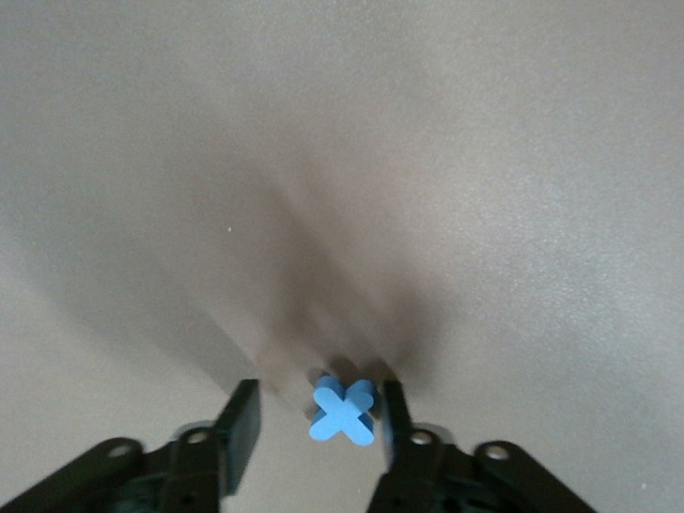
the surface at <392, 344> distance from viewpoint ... 5.8 inches
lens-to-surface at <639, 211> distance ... 4.9 inches
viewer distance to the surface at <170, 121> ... 5.2 inches
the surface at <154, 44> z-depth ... 4.9 inches
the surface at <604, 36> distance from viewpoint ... 4.4 inches
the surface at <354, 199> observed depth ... 5.2 inches
